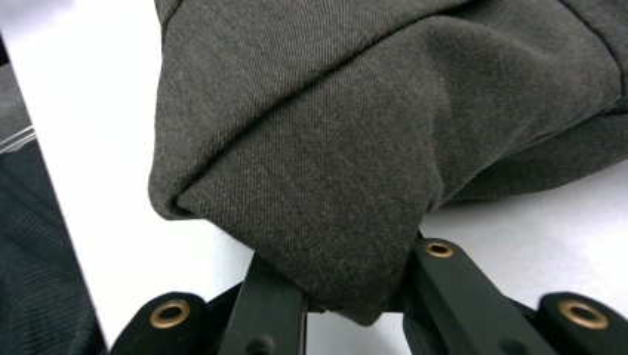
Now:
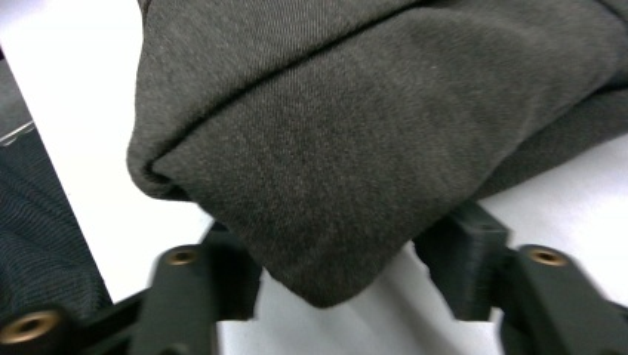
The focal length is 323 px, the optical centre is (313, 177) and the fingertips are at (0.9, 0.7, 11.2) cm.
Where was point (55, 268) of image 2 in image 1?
[54, 281]
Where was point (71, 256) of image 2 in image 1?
[70, 268]
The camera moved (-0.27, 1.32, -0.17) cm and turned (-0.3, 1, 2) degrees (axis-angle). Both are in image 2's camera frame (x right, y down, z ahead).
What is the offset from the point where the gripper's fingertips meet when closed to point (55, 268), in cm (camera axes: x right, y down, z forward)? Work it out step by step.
Same point in image 1: (54, 281)
Lens distortion: small
Without the rotation = (54, 281) rotated by (0.3, -1, -2) degrees = (49, 290)
Parallax in y = 290 − 268 = 22 px
Pixels from centre = 290 − 177 = 113 px
Depth = (focal length × move down − pixels from centre × move ahead) / parallax = (323 × 1.32 − 113 × (-0.17)) / 22 = (426.36 − (-19.21)) / 22 = 445.57 / 22 = 20.3 cm
Right of the camera ≈ -16.4 cm
Down from the camera ≈ 5.8 cm
From the fingertips = (right, down, depth) − fingertips = (-16.4, 5.8, 20.3) − (0.9, 0.7, 11.2) = (-17.3, 5.1, 9.1) cm
Would closing now pinch that exact spot? no
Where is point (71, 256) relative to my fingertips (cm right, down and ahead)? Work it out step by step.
Same point in image 1: (70, 268)
Lens distortion: small
Without the rotation = (70, 268) rotated by (0.3, -1, -2) degrees = (65, 276)
Parallax in y = 276 − 256 = 20 px
Pixels from centre = 276 − 177 = 99 px
Depth = (focal length × move down − pixels from centre × move ahead) / parallax = (323 × 1.32 − 99 × (-0.17)) / 20 = (426.36 − (-16.83)) / 20 = 443.19 / 20 = 22.2 cm
Right of the camera ≈ -16.8 cm
Down from the camera ≈ 5.5 cm
From the fingertips = (right, down, depth) − fingertips = (-16.8, 5.5, 22.2) − (0.9, 0.7, 11.2) = (-17.7, 4.8, 11.0) cm
Would closing now pinch that exact spot? no
